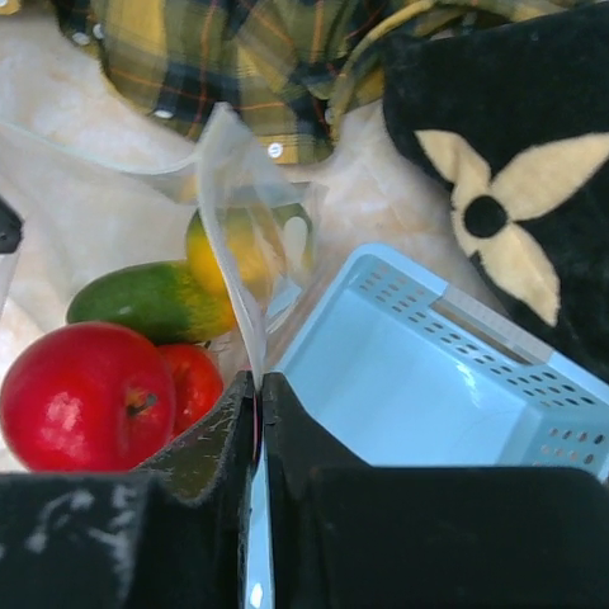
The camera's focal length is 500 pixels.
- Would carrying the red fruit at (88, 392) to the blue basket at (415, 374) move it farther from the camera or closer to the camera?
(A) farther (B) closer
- (A)
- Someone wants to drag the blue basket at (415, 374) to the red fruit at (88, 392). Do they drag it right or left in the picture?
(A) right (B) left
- (B)
